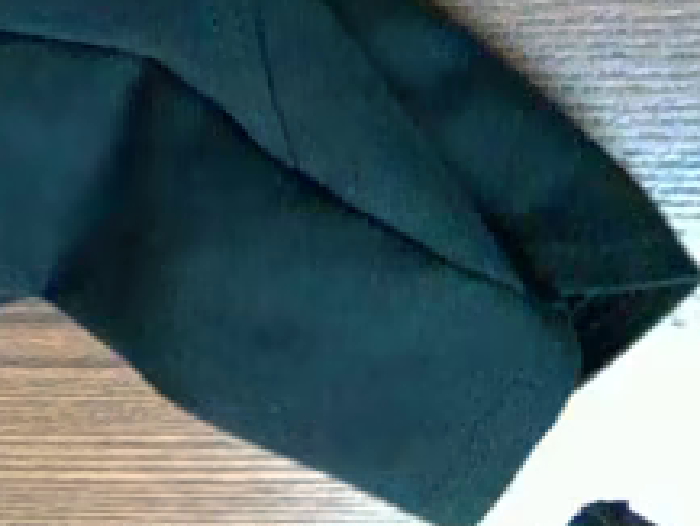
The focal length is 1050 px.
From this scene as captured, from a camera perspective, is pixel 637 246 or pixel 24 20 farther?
pixel 637 246

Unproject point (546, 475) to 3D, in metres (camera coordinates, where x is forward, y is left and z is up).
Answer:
(0.236, -0.038, -0.043)

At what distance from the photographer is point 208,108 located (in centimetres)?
18.8

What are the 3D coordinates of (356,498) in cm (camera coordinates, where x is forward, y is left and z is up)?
(23.4, 0.0, -5.0)

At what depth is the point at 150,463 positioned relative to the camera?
22.6cm

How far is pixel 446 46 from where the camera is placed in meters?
0.195

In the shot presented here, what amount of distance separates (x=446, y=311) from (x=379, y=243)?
1.8 centimetres

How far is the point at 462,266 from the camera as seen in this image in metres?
0.200

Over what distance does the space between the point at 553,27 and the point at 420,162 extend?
35 millimetres

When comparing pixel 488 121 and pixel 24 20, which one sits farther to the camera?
pixel 488 121

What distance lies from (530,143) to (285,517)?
95mm

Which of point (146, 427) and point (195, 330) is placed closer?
point (195, 330)

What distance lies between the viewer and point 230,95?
0.186 metres

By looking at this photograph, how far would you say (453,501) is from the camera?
0.710ft

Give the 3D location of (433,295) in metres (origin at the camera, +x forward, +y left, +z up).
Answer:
(0.200, -0.014, -0.005)

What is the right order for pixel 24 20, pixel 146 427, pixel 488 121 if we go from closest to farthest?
pixel 24 20 → pixel 488 121 → pixel 146 427

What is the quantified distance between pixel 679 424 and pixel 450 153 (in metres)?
0.078

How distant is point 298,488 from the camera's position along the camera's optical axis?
0.760ft

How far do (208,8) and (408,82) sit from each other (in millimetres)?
39

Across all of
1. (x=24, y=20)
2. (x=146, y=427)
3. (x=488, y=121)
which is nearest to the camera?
(x=24, y=20)

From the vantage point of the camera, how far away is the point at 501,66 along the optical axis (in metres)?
0.200

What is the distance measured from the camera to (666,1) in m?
0.200
